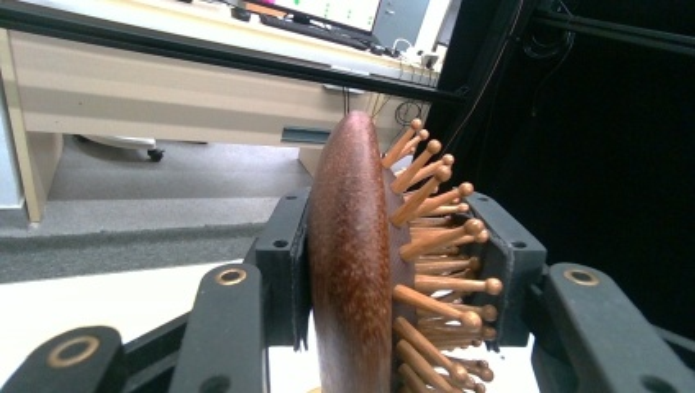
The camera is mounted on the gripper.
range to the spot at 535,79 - 1.256 meters
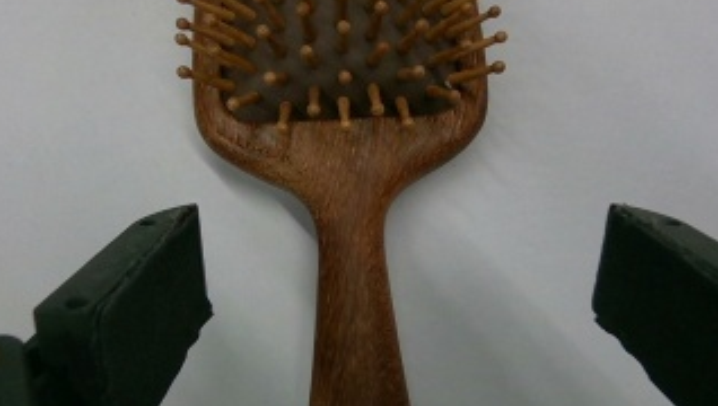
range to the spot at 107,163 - 0.141 meters
